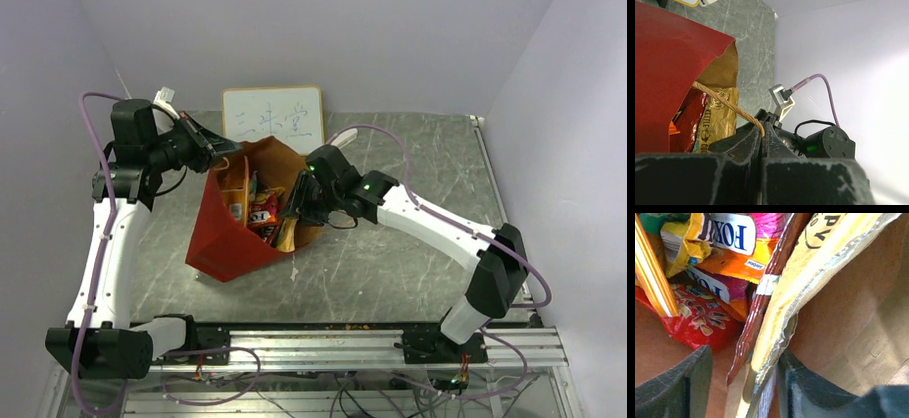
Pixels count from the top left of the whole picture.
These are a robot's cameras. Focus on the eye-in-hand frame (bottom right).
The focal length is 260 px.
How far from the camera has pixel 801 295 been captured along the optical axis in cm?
10.0

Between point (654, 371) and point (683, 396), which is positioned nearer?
point (683, 396)

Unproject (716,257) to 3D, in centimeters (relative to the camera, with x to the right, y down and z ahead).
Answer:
(-5.4, -5.7, 25.6)

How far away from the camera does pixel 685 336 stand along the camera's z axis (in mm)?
262

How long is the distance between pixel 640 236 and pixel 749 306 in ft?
0.501

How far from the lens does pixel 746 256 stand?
234 mm

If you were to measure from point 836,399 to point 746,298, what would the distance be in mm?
233

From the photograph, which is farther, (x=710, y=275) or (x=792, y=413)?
(x=710, y=275)

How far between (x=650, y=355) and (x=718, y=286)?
10.8cm

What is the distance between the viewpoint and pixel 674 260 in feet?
0.773

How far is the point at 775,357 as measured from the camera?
11.9cm

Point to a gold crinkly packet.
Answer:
(846, 224)

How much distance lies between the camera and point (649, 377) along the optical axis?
22.9 cm

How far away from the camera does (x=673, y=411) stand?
7.9 centimetres

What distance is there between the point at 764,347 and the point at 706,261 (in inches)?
6.98

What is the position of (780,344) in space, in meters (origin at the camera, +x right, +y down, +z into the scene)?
(0.004, 0.013, 0.116)

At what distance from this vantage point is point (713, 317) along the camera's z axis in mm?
292
